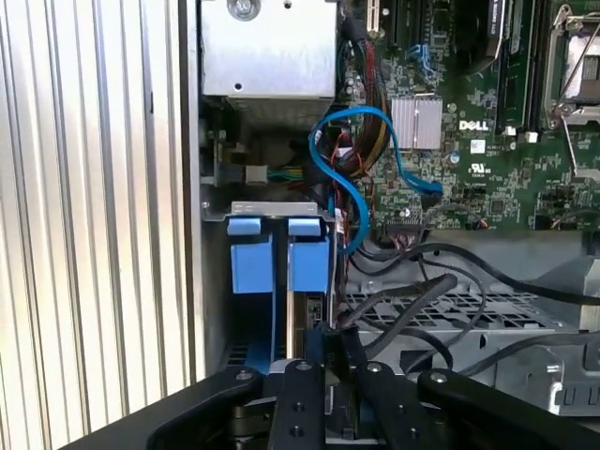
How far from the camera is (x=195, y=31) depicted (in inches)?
6.46

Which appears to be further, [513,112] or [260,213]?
[513,112]

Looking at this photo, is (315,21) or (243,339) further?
(243,339)

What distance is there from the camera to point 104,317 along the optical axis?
0.344 m

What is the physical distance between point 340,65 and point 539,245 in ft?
0.836

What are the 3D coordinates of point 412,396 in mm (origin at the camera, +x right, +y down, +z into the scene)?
(29, 42, 93)

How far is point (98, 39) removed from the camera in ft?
1.031

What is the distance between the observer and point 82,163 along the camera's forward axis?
325mm

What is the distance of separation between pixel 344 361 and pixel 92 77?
0.324m

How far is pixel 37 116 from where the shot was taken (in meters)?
0.318

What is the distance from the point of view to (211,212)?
0.642ft

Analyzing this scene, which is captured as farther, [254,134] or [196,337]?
[254,134]

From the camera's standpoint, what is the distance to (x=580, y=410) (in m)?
0.276

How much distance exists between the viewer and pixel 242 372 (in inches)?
4.28

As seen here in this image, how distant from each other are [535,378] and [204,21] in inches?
10.58

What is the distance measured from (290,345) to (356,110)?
0.137 metres

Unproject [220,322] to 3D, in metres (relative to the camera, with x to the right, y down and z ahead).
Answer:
(-0.053, 0.063, 0.252)
